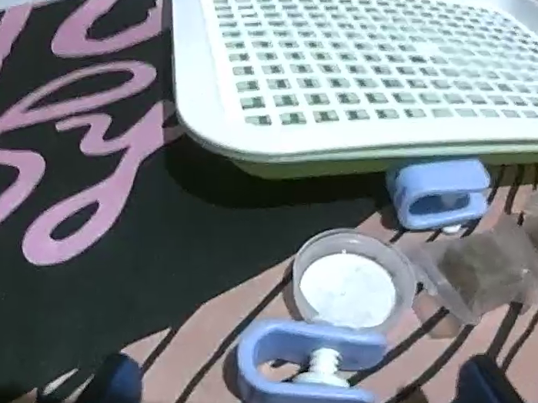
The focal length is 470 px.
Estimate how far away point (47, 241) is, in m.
0.162
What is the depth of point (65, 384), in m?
0.127
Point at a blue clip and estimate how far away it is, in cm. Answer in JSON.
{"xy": [431, 194], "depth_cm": 17.2}
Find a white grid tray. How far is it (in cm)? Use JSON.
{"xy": [303, 56], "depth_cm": 25.5}
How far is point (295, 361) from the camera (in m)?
0.139
